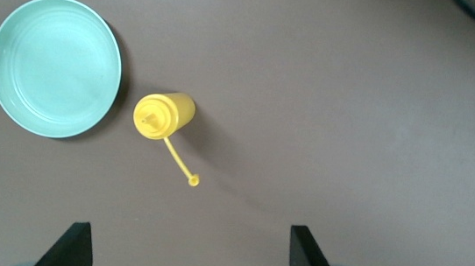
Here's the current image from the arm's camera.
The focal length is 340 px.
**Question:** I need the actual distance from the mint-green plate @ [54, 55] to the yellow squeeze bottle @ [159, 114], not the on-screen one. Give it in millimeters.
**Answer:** 253

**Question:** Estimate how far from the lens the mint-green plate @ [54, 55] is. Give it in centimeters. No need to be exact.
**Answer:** 50

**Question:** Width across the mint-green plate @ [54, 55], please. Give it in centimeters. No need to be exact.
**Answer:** 20

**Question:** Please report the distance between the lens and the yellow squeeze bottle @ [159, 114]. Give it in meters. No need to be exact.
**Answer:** 0.34

